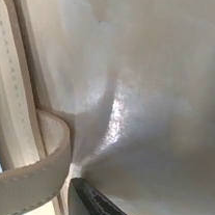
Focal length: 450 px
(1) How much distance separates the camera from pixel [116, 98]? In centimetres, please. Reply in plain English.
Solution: Pixel [116, 98] appears at a camera distance of 11.4 cm.
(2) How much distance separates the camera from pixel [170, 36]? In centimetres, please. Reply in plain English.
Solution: Pixel [170, 36] appears at a camera distance of 9.4 cm.
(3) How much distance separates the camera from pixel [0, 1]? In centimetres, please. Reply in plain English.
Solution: Pixel [0, 1] appears at a camera distance of 10.7 cm.
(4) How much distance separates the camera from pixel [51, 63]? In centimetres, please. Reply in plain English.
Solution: Pixel [51, 63] appears at a camera distance of 11.9 cm.
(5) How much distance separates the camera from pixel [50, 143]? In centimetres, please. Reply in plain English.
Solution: Pixel [50, 143] appears at a camera distance of 13.8 cm.
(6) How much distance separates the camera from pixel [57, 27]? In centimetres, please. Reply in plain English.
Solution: Pixel [57, 27] appears at a camera distance of 10.9 cm.
